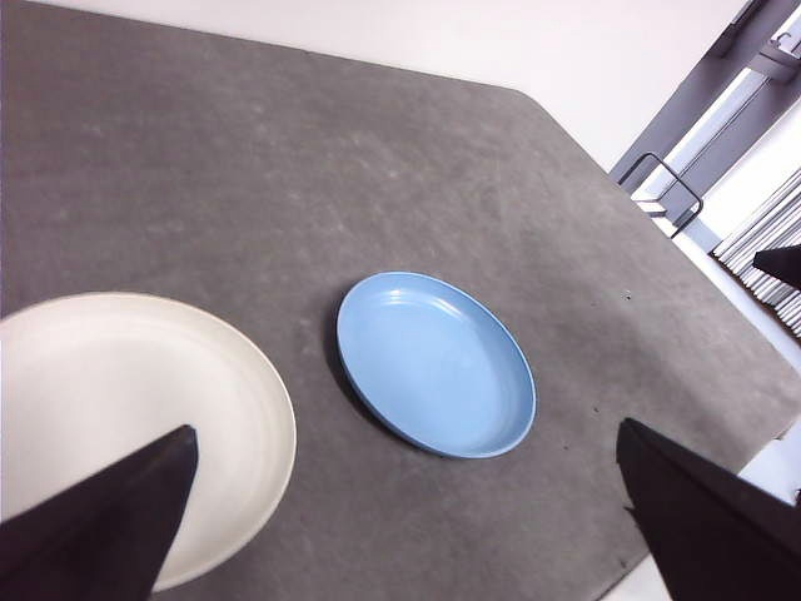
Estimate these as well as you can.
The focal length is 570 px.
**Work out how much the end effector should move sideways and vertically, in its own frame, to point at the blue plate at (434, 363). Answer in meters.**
0.022m to the right; 0.168m down.

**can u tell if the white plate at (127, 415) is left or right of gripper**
Left.

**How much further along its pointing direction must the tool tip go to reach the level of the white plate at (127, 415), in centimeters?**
21.7cm.

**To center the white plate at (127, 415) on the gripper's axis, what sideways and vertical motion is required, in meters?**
0.185m to the left; 0.128m down.

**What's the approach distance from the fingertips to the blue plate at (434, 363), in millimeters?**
369mm.

